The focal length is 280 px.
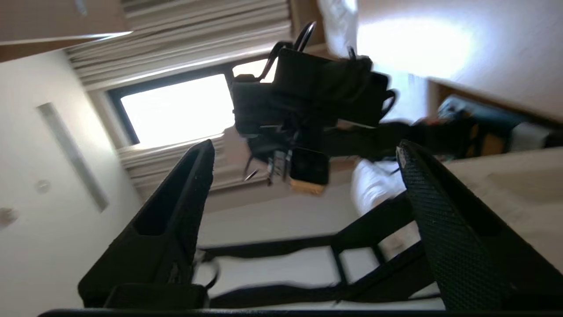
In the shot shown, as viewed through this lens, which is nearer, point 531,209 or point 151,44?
point 531,209

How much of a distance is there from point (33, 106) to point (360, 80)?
207.3cm

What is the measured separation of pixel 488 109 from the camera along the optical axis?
49.7 cm

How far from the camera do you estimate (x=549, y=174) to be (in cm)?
29.6

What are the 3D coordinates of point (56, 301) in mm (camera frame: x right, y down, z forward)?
(-1284, 808, 1609)

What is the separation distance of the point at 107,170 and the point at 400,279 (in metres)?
2.43

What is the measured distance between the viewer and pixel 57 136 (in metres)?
1.78

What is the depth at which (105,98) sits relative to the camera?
2192 mm

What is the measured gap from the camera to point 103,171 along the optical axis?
2140 mm

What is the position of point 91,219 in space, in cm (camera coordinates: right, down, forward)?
(-131.3, 41.5, 194.6)

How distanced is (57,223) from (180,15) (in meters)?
1.55

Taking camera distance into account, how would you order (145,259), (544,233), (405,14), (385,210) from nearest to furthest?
(145,259)
(544,233)
(385,210)
(405,14)

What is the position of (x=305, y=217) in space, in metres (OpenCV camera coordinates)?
(0.220, 0.589, 2.892)

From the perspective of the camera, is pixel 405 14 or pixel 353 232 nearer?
pixel 353 232

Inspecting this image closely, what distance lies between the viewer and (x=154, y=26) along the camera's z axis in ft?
6.61

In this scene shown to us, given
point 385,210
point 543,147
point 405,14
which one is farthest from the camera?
point 405,14

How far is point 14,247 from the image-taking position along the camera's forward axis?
1422 millimetres

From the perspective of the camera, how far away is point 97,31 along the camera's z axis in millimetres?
827

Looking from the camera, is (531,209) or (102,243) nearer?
(531,209)

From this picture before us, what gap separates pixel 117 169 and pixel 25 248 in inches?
36.38

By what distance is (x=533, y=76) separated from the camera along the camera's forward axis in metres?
0.41

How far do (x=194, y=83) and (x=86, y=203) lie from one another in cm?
117.3

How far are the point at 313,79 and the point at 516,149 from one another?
0.38 meters
